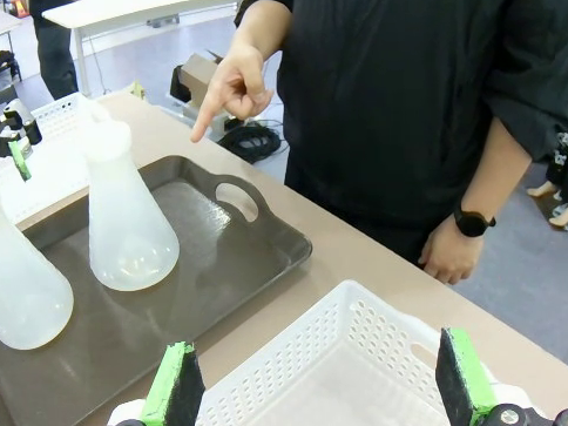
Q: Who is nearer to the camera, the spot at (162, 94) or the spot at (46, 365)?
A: the spot at (46, 365)
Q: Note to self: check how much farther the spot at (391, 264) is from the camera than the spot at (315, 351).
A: 0.116 m
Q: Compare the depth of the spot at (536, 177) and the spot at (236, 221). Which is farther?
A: the spot at (536, 177)
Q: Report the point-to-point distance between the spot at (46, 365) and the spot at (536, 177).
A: 2.640 m
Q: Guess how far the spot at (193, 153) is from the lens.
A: 0.682 m
